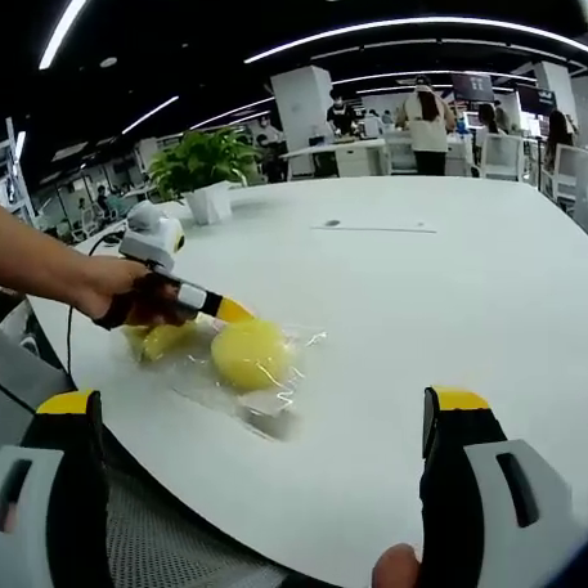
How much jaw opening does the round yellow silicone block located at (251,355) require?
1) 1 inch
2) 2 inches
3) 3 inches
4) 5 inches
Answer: 3
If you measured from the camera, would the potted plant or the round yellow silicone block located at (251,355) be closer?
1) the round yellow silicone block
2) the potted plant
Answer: 1
